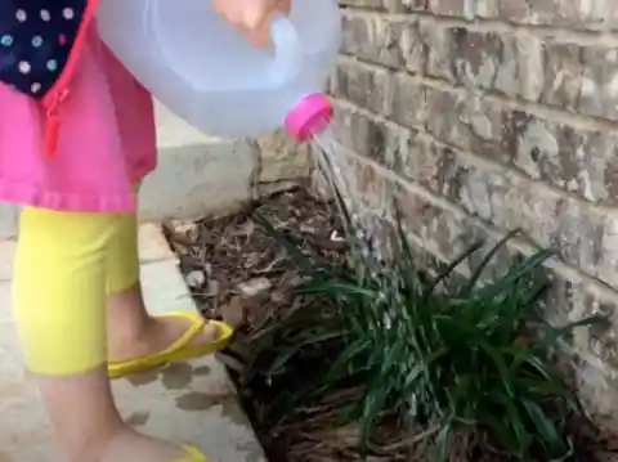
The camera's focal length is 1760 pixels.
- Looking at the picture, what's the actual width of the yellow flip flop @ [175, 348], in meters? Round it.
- 0.05 meters.
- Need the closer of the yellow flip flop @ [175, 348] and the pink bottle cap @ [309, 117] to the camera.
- The pink bottle cap.
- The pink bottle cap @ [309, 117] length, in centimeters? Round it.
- 4 centimeters.
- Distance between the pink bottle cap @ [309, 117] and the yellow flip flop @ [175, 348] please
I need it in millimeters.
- 469 millimeters.
